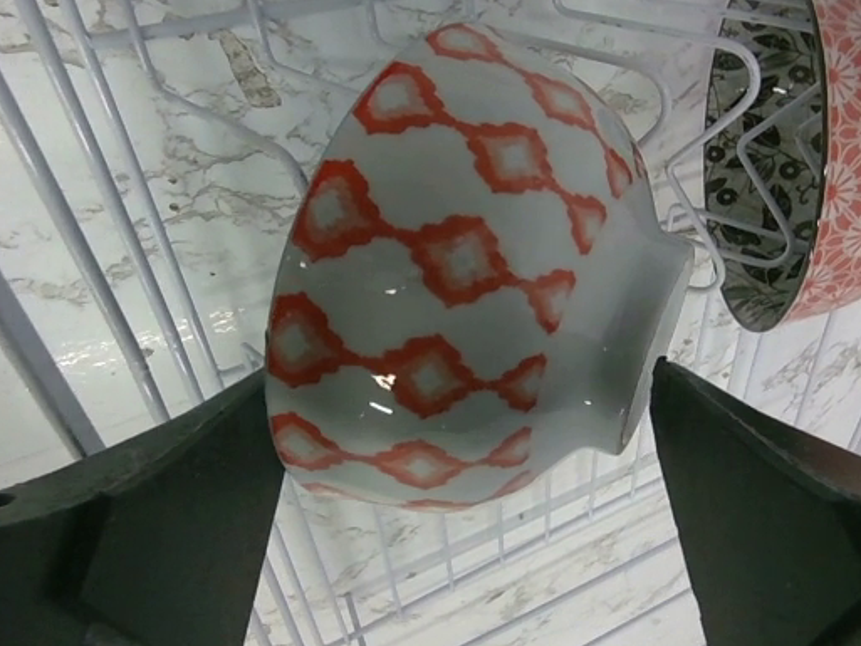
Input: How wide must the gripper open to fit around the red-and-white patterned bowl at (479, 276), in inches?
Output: 2.8 inches
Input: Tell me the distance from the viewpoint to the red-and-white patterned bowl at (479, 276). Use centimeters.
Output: 10.9 centimeters
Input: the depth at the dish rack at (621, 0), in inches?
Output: 9.5 inches
